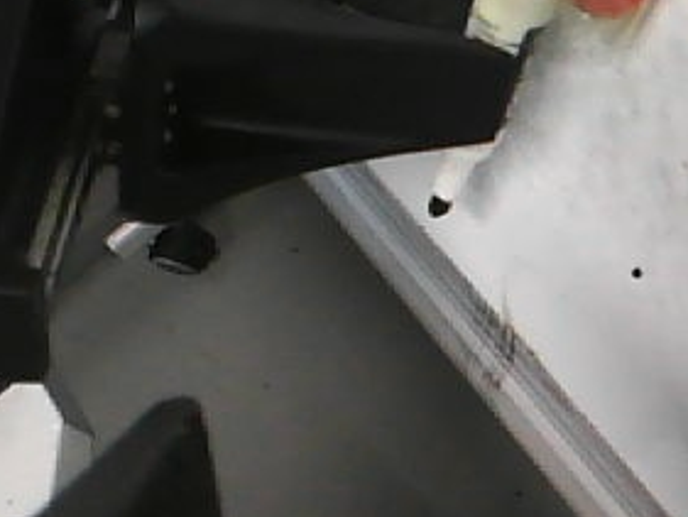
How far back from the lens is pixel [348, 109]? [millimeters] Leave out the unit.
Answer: 226
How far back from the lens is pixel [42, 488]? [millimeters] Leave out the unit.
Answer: 454
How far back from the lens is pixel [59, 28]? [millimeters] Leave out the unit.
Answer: 201
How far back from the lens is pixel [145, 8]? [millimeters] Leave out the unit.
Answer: 205
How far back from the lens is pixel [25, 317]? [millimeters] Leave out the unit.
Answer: 187
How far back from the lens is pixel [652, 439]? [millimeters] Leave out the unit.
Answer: 258
